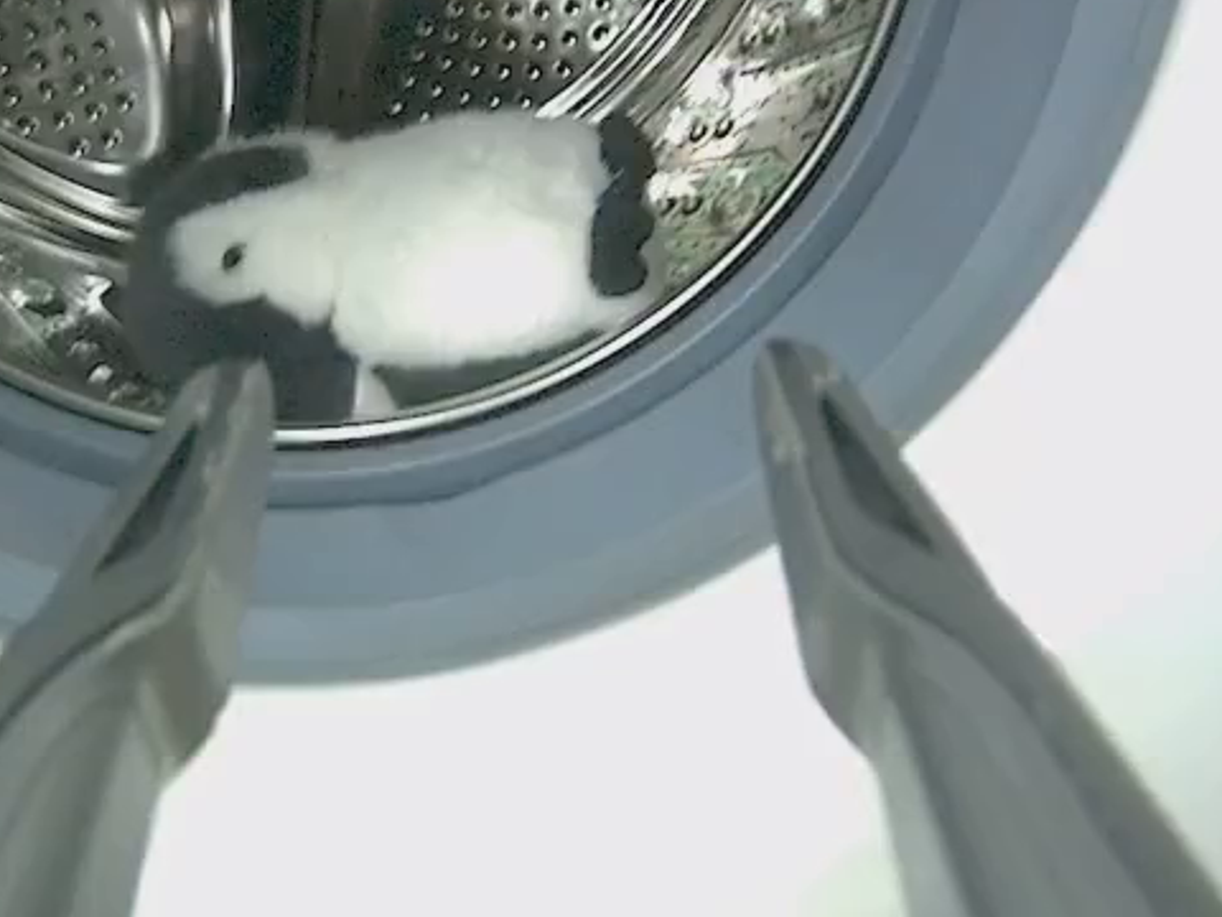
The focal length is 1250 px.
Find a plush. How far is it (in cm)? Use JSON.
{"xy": [393, 261], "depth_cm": 46.6}
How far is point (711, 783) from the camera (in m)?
0.367
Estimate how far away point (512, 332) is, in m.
0.455
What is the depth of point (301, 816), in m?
0.349
